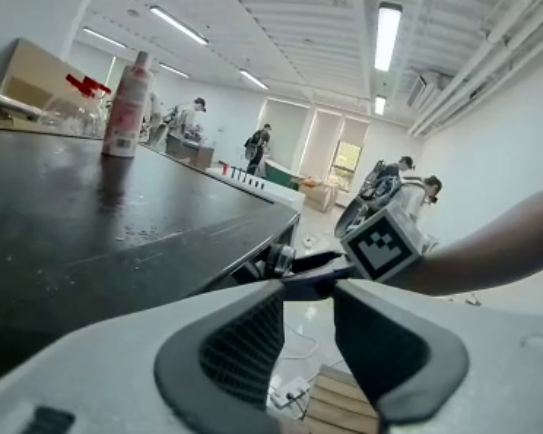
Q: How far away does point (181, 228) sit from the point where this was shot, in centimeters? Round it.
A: approx. 24cm
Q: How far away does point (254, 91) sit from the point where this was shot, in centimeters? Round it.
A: approx. 442cm
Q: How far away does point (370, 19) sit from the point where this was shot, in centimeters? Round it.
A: approx. 153cm
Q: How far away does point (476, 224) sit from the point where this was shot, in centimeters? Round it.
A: approx. 155cm
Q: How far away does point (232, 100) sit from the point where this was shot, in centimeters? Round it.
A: approx. 466cm
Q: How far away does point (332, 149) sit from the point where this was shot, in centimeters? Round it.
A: approx. 415cm
